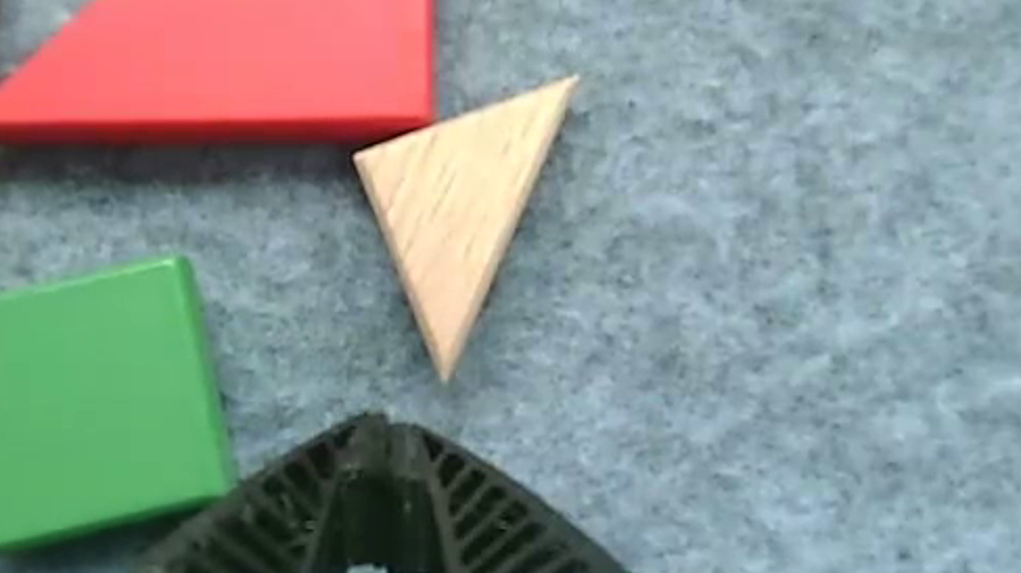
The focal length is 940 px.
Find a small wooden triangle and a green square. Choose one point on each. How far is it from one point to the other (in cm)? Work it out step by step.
Small wooden triangle: pixel (461, 208), depth ~ 13.1 cm
Green square: pixel (80, 396), depth ~ 12.8 cm
Difference across the image ~ 5.7 cm
Depth difference = 13.1 - 12.8 = 0.3 cm
Total distance = sqrt(difference across the image**2 + depth difference**2) = sqrt(5.7**2 + 0.3**2) = 5.7 cm
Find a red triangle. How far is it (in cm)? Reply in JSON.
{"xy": [285, 11], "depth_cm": 13.7}
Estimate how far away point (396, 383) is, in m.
0.137
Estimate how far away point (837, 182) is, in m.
0.143
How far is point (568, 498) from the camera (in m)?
0.136
